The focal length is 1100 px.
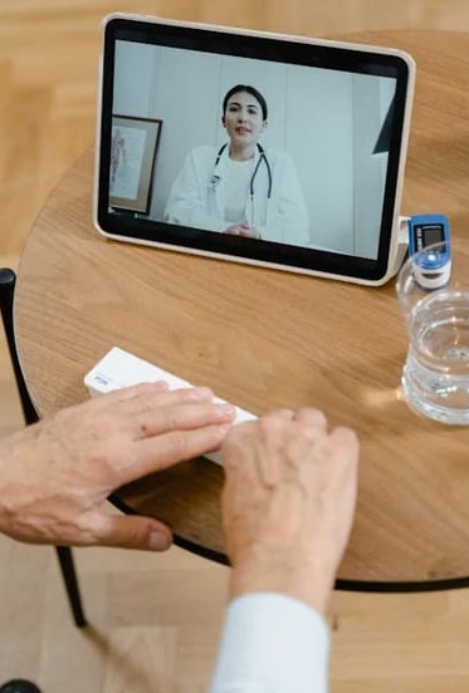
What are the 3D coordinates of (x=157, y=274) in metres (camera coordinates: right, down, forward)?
(-0.08, -0.08, 1.19)

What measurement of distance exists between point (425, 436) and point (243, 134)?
14.0 inches

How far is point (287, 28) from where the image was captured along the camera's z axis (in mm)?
2530

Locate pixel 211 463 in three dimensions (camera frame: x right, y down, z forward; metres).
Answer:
(-0.02, 0.11, 1.02)

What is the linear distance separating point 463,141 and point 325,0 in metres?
1.44

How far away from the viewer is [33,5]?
2686mm

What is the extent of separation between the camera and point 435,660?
5.21 ft

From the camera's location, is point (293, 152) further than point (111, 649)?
No

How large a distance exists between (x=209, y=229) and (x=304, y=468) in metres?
0.33

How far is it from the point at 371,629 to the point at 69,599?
445 millimetres

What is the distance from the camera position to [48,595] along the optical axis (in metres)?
1.72

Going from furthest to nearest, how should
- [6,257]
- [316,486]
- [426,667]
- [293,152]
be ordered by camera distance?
[6,257] → [426,667] → [293,152] → [316,486]

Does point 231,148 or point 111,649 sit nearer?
point 231,148

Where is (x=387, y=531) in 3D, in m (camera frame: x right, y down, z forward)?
(0.13, 0.16, 0.96)

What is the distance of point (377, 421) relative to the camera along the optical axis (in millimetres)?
1040

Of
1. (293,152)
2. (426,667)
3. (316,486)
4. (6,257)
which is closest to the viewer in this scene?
(316,486)

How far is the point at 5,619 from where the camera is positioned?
5.58 feet

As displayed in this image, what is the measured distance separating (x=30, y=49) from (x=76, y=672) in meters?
1.52

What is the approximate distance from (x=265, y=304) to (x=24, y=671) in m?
0.81

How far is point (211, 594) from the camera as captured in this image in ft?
5.52

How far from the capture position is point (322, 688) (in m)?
0.85

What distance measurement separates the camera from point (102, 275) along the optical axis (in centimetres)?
120

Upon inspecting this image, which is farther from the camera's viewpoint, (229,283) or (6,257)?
(6,257)
